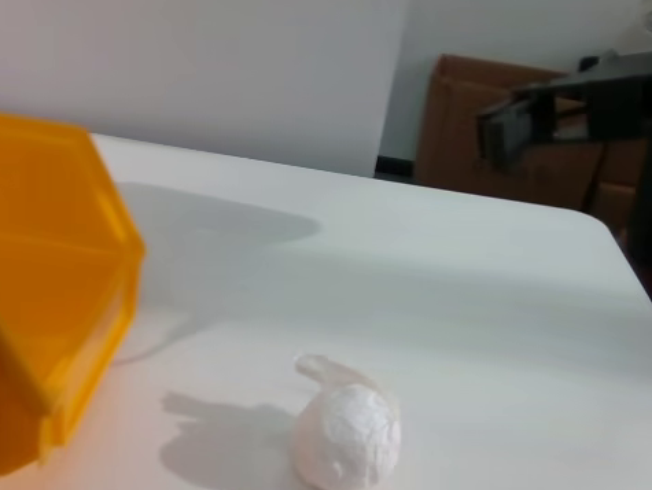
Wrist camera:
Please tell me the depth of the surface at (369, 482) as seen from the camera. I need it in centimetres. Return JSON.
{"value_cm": 36.7}
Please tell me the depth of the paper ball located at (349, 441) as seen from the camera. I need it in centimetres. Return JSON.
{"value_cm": 36.2}
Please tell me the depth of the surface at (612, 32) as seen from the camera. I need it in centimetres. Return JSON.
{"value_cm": 272.2}
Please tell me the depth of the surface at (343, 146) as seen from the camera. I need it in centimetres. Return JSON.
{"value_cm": 78.0}
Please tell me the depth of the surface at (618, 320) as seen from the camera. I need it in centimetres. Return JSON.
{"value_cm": 57.3}
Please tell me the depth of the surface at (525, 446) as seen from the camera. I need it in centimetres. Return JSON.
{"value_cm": 43.1}
